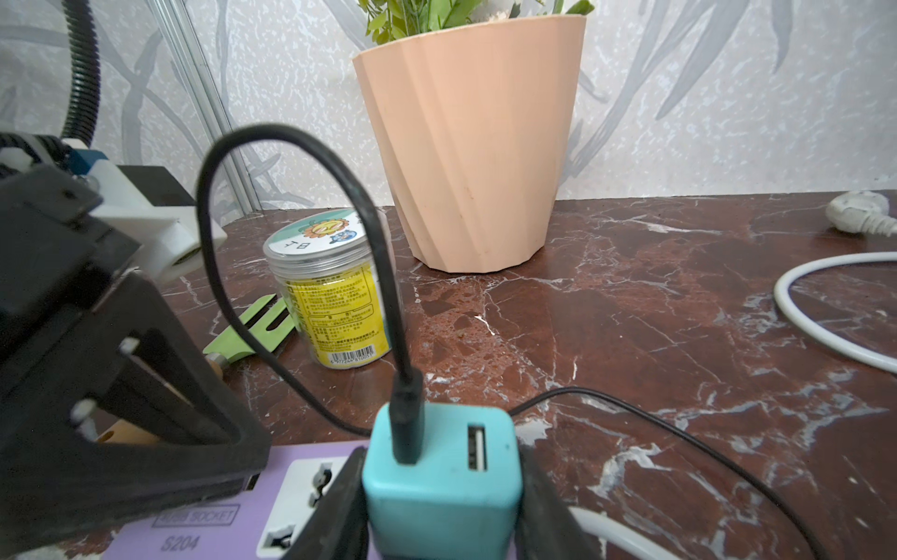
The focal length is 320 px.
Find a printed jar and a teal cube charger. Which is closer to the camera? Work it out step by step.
Printed jar: pixel (316, 251), depth ≈ 18.7 cm
Teal cube charger: pixel (444, 504), depth ≈ 7.3 cm
Compare the depths: 7.3 < 18.7
Closer to the camera: teal cube charger
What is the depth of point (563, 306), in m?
0.255
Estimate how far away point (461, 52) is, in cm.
20.4
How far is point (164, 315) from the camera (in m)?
0.114
